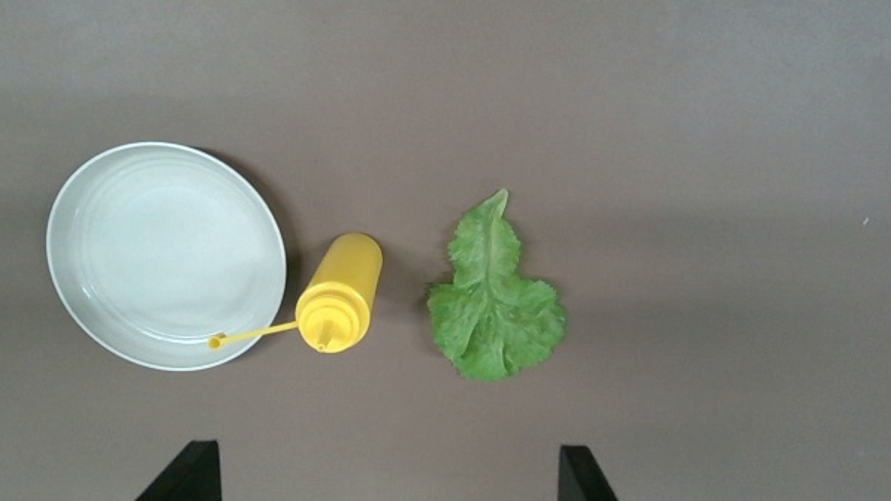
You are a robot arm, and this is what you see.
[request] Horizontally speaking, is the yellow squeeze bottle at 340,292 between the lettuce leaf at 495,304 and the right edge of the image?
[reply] No.
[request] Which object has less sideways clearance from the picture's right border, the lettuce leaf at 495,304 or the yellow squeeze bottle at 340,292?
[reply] The lettuce leaf.
